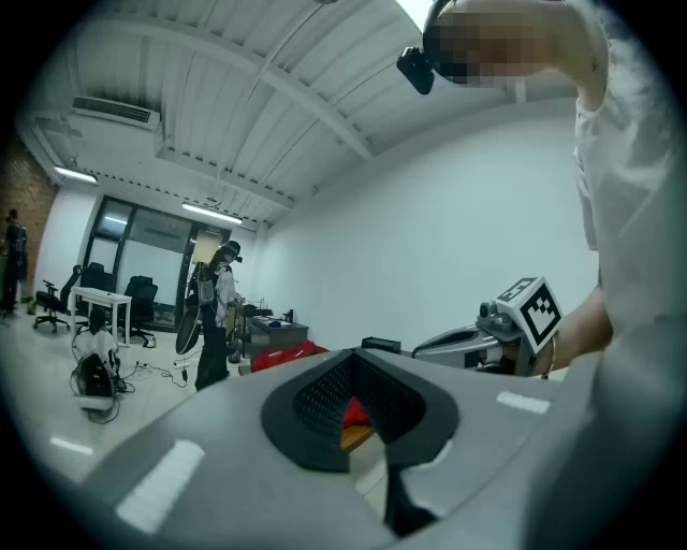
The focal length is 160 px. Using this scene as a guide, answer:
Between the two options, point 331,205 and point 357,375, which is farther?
point 331,205

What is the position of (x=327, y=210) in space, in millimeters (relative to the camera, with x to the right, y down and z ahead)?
(-248, -849, 2106)

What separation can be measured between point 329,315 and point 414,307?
3.089 ft

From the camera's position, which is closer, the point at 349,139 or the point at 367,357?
the point at 367,357

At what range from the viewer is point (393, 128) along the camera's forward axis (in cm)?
142.5

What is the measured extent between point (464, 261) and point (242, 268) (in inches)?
167.51

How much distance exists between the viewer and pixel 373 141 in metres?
1.635

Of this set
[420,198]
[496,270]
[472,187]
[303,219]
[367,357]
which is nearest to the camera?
[367,357]

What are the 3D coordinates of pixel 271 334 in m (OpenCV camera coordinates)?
(-0.812, 0.673, 1.595)

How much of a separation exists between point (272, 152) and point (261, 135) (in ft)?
0.942

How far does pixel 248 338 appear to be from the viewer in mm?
2177

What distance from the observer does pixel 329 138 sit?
1.637m

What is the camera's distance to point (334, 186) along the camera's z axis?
2.121 m

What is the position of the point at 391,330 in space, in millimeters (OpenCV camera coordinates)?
(362, 466, 1236)

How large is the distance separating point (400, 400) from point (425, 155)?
1.819 m

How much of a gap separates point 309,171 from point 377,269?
74.80 inches

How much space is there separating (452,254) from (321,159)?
2053 mm

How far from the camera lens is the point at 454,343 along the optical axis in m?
0.180

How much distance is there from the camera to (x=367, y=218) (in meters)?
1.604

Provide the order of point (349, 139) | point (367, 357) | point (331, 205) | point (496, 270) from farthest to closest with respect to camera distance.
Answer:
1. point (331, 205)
2. point (349, 139)
3. point (496, 270)
4. point (367, 357)

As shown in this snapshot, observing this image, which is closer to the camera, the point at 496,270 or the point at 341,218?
the point at 496,270

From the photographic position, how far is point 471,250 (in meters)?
0.932

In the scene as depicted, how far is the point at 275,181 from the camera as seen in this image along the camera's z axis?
2.405 metres
